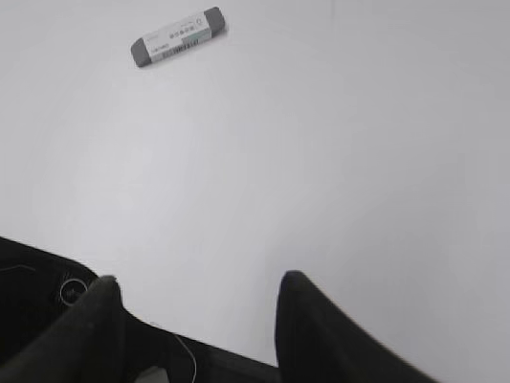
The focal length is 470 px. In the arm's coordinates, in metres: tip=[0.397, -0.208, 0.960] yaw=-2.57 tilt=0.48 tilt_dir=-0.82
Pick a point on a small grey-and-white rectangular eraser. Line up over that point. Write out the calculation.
Small grey-and-white rectangular eraser: at (181, 35)
Spot straight below the gripper: (222, 262)
Gap right in the image: about -0.025 m
Gap up in the image: about 0.147 m
Image right, in the arm's axes = (cos(yaw), sin(yaw)) = (cos(-2.57), sin(-2.57)) = (-0.841, -0.541)
Image up, in the arm's axes = (-sin(yaw), cos(yaw)) = (0.541, -0.841)
Move = gap right * image right + gap up * image up = -0.025 * (-0.841, -0.541) + 0.147 * (0.541, -0.841) = (0.101, -0.110) m
Target = tip + move = (0.397, -0.208) + (0.101, -0.110) = (0.498, -0.318) m
Length of the move = sqrt(0.101^2 + (-0.110)^2) = 0.149 m
Lined up before the move (within 0.02 m)? 0.149 >= 0.02, so no
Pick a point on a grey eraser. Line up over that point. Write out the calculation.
Grey eraser: at (143, 56)
Spot straight below the gripper: (222, 262)
Gap right in the image: about -0.050 m
Gap up in the image: about 0.135 m
Image right, in the arm's axes = (cos(yaw), sin(yaw)) = (cos(-2.57), sin(-2.57)) = (-0.841, -0.541)
Image up, in the arm's axes = (-sin(yaw), cos(yaw)) = (0.541, -0.841)
Move = gap right * image right + gap up * image up = -0.050 * (-0.841, -0.541) + 0.135 * (0.541, -0.841) = (0.115, -0.086) m
Target = tip + move = (0.397, -0.208) + (0.115, -0.086) = (0.512, -0.294) m
Length of the move = sqrt(0.115^2 + (-0.086)^2) = 0.144 m
Lined up before the move (within 0.02 m)? 0.144 >= 0.02, so no
